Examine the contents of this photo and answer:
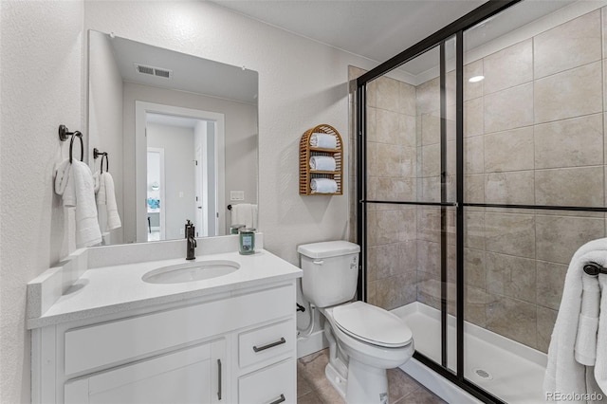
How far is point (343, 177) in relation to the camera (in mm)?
2086

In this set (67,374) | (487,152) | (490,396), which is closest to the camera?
(67,374)

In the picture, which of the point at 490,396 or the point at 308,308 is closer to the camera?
the point at 490,396

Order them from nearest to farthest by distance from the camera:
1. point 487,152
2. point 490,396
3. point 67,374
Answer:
point 67,374 < point 490,396 < point 487,152

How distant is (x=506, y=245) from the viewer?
1726mm

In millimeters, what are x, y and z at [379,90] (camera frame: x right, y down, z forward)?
(607, -885, 2068)

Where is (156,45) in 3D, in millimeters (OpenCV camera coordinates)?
(-804, -861, 1429)

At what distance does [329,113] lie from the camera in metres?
2.03

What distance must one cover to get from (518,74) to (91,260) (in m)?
2.63

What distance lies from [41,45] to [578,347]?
194 cm

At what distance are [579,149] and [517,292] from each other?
0.93m

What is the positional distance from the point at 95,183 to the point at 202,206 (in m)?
0.52

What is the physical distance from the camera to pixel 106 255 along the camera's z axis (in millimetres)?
1313

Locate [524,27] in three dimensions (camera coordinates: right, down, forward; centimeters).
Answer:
(128, -102, 151)

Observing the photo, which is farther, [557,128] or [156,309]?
[557,128]

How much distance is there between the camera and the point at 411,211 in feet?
6.62

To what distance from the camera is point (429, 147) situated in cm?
188

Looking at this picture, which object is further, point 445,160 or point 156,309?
point 445,160

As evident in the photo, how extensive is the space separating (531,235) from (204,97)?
2.18 meters

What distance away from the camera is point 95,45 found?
4.29ft

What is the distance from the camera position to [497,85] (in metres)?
1.68

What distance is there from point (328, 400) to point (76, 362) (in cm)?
128

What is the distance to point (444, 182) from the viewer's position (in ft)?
5.41
